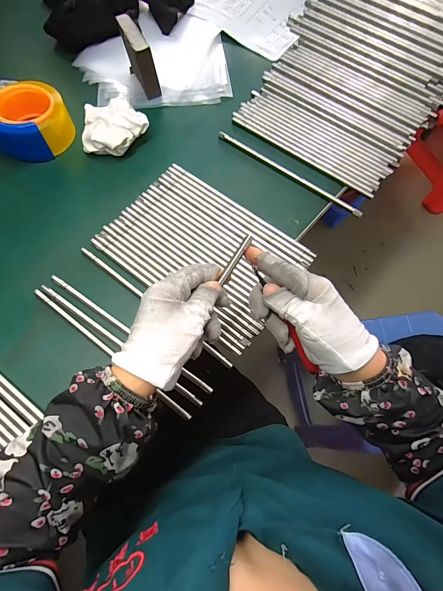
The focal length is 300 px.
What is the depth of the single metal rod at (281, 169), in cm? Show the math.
Opposite edges: (219, 133), (361, 215)
Real span ~ 24.0 cm
Apparent span = sqrt((361 - 219)**2 + (215 - 133)**2) = 164 px
Depth = focal length * real span / apparent span = 300 * 24.0 / 164 = 43.9 cm
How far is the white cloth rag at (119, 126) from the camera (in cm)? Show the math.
Opposite edges: (84, 125), (149, 125)
Real span ~ 9.7 cm
Apparent span = 149 - 84 = 65 px
Depth = focal length * real span / apparent span = 300 * 9.7 / 65 = 44.8 cm
